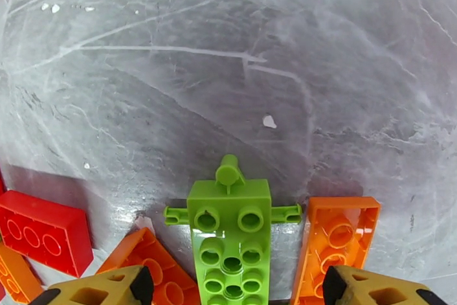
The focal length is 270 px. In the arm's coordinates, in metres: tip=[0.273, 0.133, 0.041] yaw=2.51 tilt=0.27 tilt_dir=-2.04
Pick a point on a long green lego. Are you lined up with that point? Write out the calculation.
Long green lego: at (232, 251)
Spot straight below the gripper: (241, 264)
Error right in the image ~ -0.003 m
Error up in the image ~ 0.006 m
Image right, in the arm's axes = (cos(yaw), sin(yaw)) = (cos(2.51), sin(2.51)) = (-0.807, 0.590)
Image up, in the arm's axes = (-sin(yaw), cos(yaw)) = (-0.590, -0.807)
Move = error right * image right + error up * image up = -0.003 * (-0.807, 0.590) + 0.006 * (-0.590, -0.807) = (-0.001, -0.007) m
Target = tip + move = (0.273, 0.133) + (-0.001, -0.007) = (0.272, 0.126) m
Length of the move = sqrt((-0.001)**2 + (-0.007)**2) = 0.007 m
Lined up (within 0.02 m)? 0.007 < 0.02, so yes
